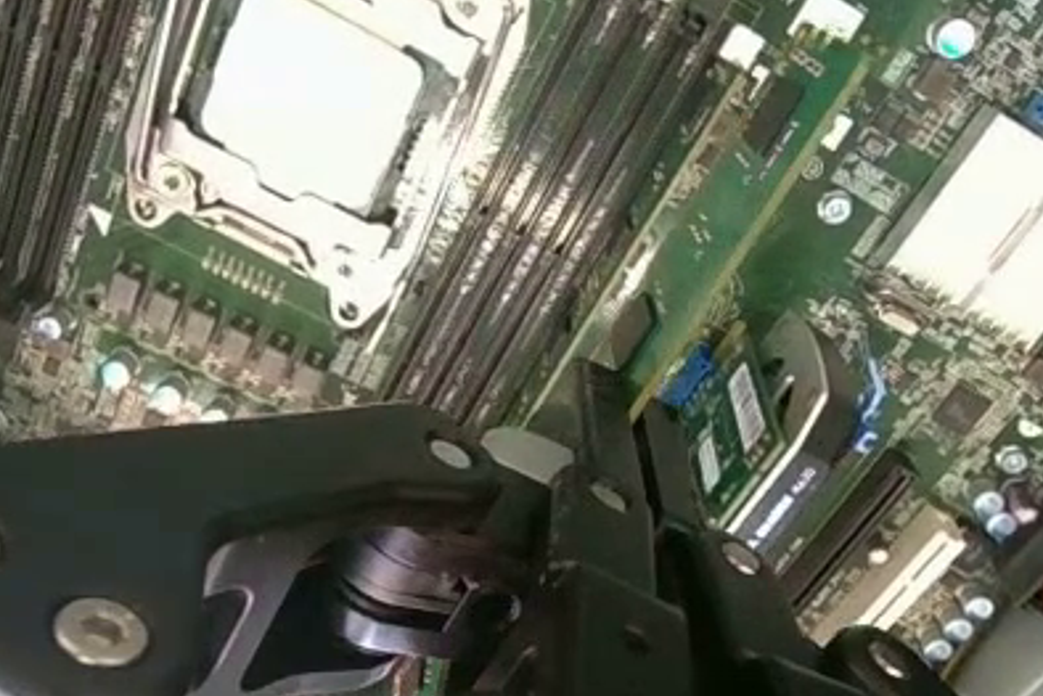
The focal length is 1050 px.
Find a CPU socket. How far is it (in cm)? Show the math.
Pixel: (332, 64)
Edge pixels: (155, 42), (478, 147)
Apparent span = √((478 − 155)² + (147 − 42)²) = 340 px
Physical span ≈ 7.7 cm
Depth = focal length × physical span ÷ apparent span = 1050 × 7.7 ÷ 340 = 23.8 cm
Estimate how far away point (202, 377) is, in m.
0.286
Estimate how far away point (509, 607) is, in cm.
12.0
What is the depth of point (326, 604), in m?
0.112
